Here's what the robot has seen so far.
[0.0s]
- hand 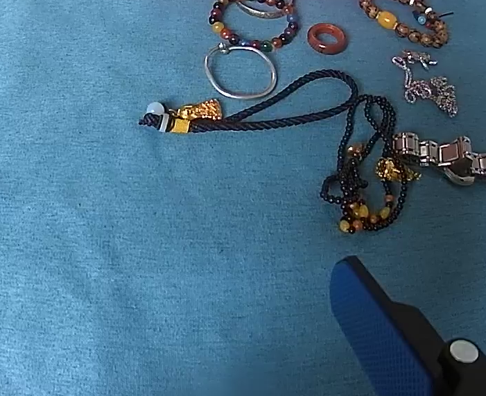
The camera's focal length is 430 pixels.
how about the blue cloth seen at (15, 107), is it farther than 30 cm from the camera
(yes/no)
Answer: no
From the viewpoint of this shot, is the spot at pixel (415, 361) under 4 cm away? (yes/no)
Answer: no
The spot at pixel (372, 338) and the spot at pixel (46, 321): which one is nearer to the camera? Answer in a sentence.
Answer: That would be the spot at pixel (372, 338).
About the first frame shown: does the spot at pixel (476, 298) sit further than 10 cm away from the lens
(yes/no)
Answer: yes
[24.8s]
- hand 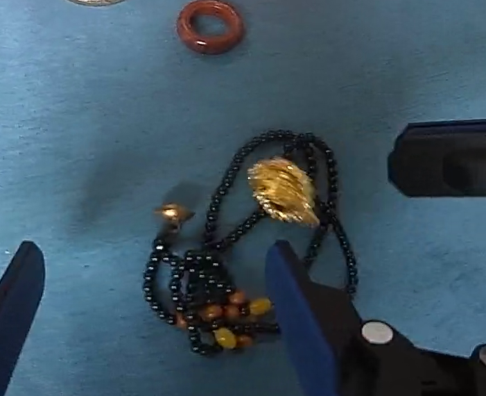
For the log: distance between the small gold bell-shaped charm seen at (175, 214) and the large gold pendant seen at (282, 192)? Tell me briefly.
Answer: Around 4.0 cm, point to point.
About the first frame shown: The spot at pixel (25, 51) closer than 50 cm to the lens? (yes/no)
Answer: yes
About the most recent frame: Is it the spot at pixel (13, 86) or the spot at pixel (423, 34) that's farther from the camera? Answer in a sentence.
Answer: That's the spot at pixel (423, 34).
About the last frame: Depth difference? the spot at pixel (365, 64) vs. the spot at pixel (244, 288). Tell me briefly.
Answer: 4.9 cm more distance.
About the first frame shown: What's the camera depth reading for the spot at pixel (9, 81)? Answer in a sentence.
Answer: The depth is 25.0 cm.
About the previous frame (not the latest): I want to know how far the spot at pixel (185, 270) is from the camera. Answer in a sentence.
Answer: Its depth is about 21.0 cm.
